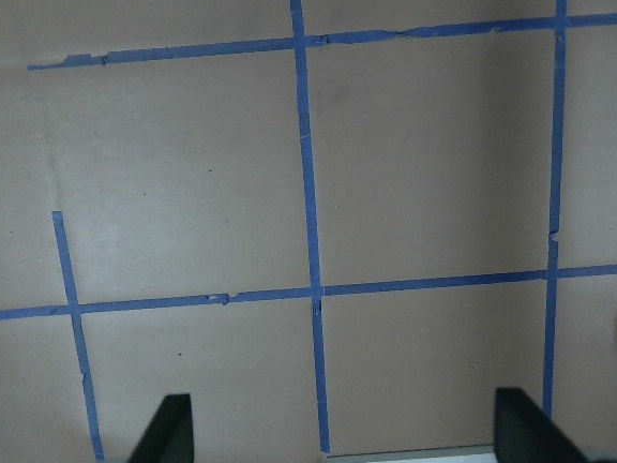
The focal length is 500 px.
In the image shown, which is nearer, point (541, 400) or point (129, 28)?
point (129, 28)

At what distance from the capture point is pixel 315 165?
18.85 inches

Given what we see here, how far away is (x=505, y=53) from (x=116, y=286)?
43.8 centimetres

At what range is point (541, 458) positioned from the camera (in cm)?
11.7

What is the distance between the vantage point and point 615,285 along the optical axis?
0.51m

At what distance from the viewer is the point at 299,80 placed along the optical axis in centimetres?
46.0

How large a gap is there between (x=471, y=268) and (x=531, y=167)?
114mm

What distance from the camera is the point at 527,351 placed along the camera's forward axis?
528 millimetres

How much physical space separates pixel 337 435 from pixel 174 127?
36.8cm

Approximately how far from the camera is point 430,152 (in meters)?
0.48

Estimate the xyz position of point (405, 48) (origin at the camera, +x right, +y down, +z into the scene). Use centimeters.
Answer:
(8.9, -16.8, 45.5)

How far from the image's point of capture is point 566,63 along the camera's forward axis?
460mm

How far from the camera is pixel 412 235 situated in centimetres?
49.6

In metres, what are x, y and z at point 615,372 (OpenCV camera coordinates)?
(0.327, 0.150, 0.535)

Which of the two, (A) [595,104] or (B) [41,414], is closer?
(A) [595,104]

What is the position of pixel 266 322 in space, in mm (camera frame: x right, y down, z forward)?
(-44, 93, 516)

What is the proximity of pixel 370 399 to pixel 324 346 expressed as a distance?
0.08m

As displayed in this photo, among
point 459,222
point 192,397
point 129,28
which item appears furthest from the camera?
point 192,397

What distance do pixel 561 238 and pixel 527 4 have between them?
8.85 inches

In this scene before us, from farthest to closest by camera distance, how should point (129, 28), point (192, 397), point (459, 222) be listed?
point (192, 397) > point (459, 222) > point (129, 28)

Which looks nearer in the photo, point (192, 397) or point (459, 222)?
point (459, 222)

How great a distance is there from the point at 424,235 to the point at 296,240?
12.8 cm

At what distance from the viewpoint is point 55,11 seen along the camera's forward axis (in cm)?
44.3
